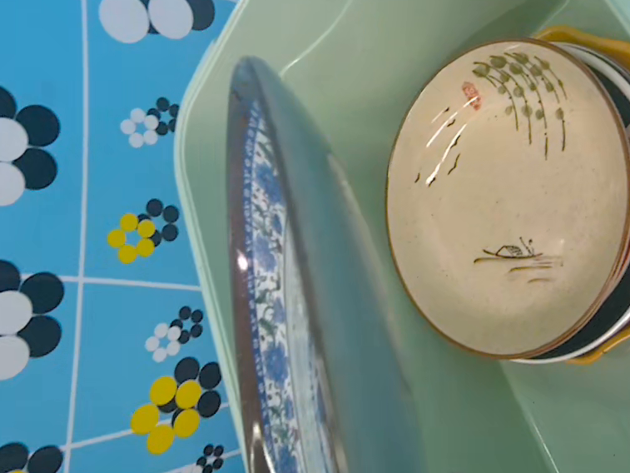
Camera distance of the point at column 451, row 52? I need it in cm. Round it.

Around 36 centimetres

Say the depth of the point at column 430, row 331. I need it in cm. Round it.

Around 37 centimetres

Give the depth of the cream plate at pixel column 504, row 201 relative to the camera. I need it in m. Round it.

Around 0.33 metres

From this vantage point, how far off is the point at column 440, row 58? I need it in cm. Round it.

Around 36 centimetres

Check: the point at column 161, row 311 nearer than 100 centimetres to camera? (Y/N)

Y

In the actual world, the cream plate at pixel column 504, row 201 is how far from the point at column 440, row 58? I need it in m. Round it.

Around 0.10 metres

